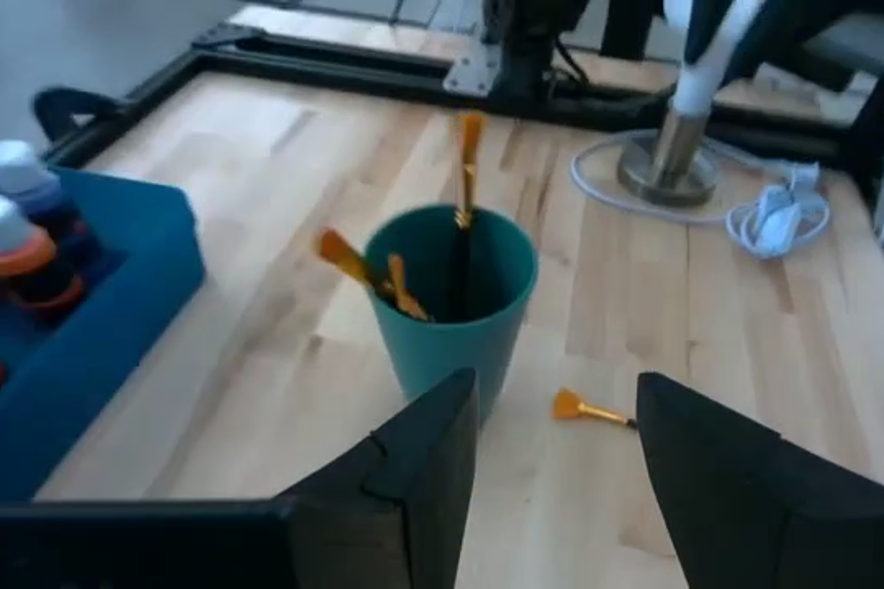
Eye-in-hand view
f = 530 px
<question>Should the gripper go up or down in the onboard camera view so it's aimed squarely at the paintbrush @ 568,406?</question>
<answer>Seen from the hand camera, aiming at the paintbrush @ 568,406 calls for a shift down.</answer>
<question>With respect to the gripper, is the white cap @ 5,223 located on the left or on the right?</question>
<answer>The white cap @ 5,223 lies to the gripper's left.</answer>
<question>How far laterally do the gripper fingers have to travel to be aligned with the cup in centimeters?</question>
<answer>The lateral shift required before the jaws line up with the cup is 4.5cm to the left.</answer>
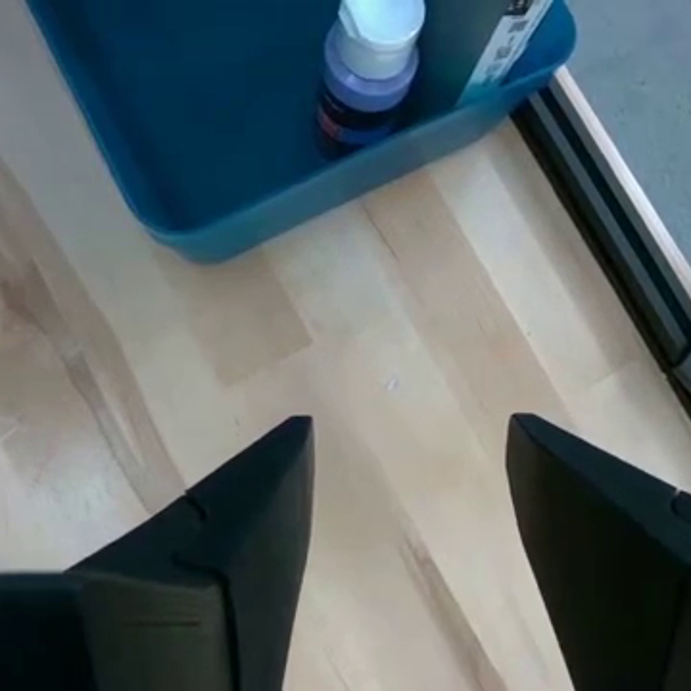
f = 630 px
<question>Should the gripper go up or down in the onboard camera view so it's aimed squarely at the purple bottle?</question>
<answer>Seen from the hand camera, aiming at the purple bottle calls for a shift up.</answer>
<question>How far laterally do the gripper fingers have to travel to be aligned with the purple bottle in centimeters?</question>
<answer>The lateral shift required before the jaws line up with the purple bottle is 0.9cm to the left.</answer>
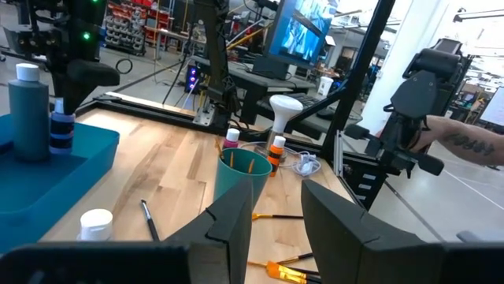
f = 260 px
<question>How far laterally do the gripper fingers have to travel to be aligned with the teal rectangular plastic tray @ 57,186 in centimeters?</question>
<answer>The lateral shift required before the jaws line up with the teal rectangular plastic tray is 25.9cm to the left.</answer>
